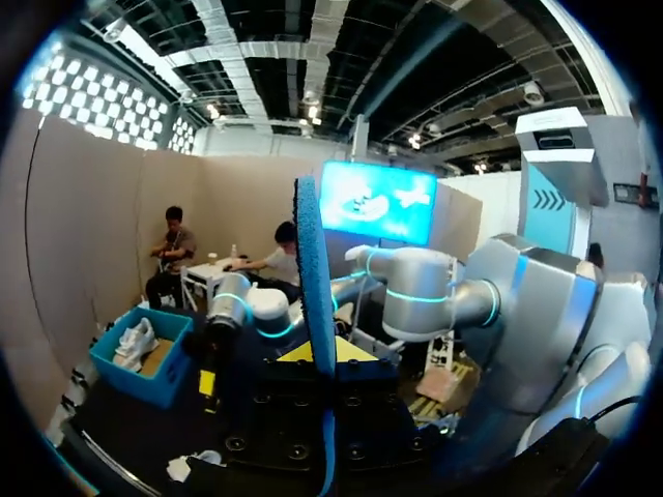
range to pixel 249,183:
7.4 ft
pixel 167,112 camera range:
12.3 ft
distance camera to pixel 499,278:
1.4 ft
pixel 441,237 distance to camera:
7.6 ft
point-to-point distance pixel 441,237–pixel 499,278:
6.9 ft
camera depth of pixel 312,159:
7.2 ft
